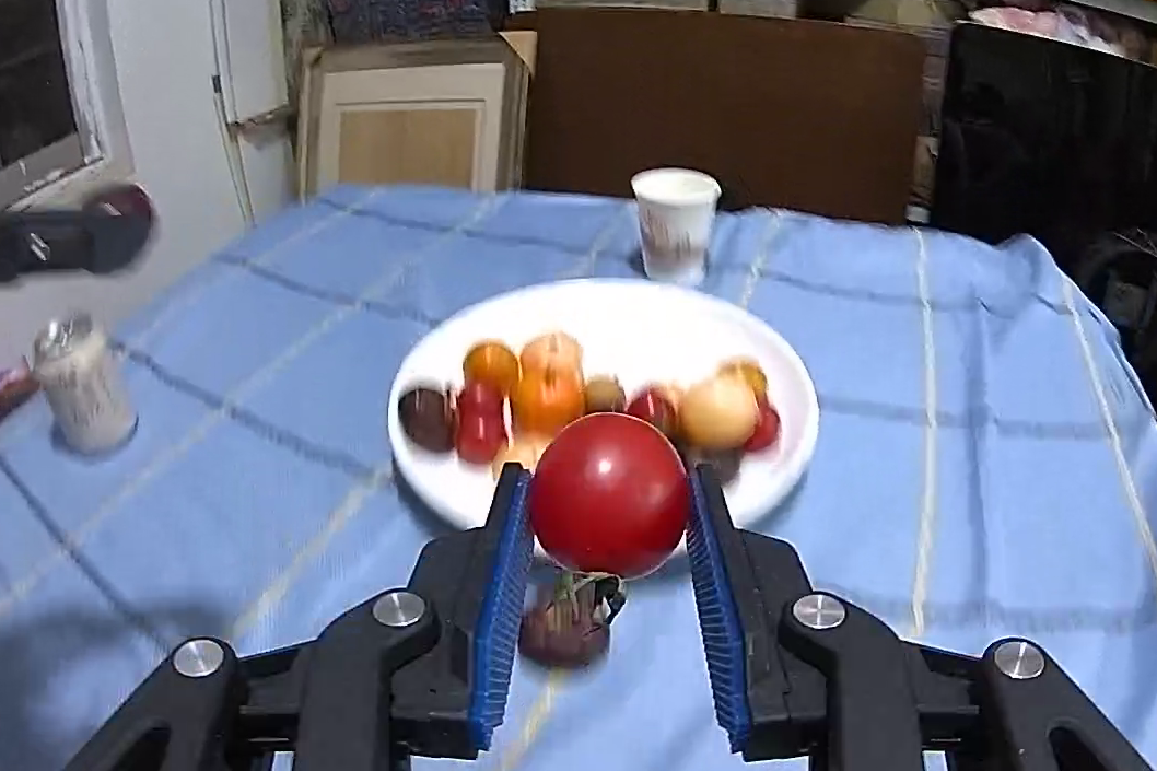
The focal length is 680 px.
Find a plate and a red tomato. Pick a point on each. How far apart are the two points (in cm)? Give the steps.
Plate: at (608, 307), depth ≈ 49.8 cm
Red tomato: at (610, 510), depth ≈ 11.0 cm
Difference in the image plane ≈ 3.7 cm
Depth difference = 49.8 − 11.0 = 38.8 cm
Distance = √(difference in the image plane² + depth difference²) = √(3.7² + 38.8²) = 39.0 cm
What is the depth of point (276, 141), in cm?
159.5
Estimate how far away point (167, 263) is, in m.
1.356
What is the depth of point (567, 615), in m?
0.277
